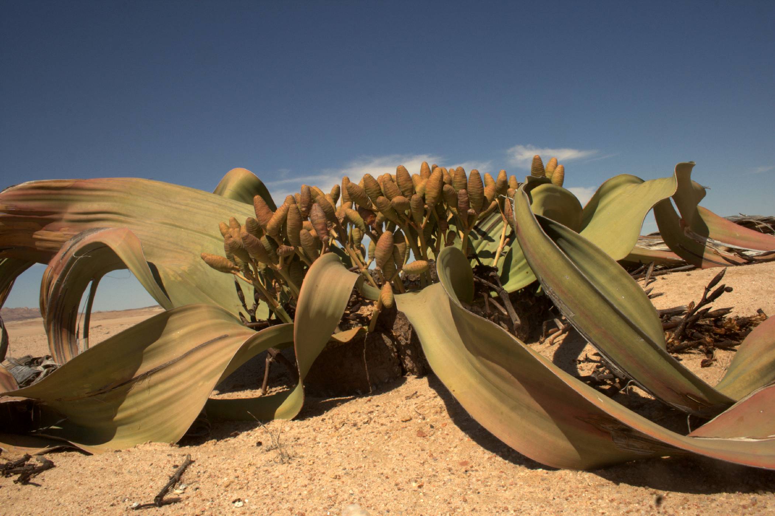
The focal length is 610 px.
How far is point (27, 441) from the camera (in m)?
0.982
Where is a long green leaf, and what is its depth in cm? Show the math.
Location: (610, 310)
Edge pixels: (514, 201), (708, 416)
Size in pixels = √((708 − 514)² + (416 − 201)²) = 290 px
Actual size ≈ 37.0 cm
Distance from the camera = focal length × actual size ÷ size in pixels = 610 × 37.0 ÷ 290 = 77.8 cm
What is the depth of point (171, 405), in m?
0.951
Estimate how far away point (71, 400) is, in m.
0.946
